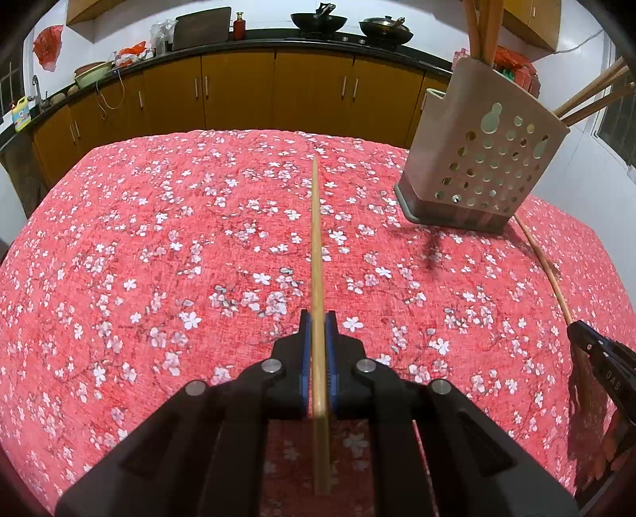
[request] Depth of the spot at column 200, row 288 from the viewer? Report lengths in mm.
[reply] roughly 136mm
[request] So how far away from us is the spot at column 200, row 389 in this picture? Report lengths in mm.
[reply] roughly 63mm
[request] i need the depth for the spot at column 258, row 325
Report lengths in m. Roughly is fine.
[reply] roughly 0.13m
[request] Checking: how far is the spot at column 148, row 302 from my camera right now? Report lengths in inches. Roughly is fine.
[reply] roughly 5in
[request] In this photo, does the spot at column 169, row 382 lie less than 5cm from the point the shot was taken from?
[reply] no
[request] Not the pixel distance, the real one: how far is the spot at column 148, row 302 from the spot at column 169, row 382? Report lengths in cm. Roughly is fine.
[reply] roughly 5cm
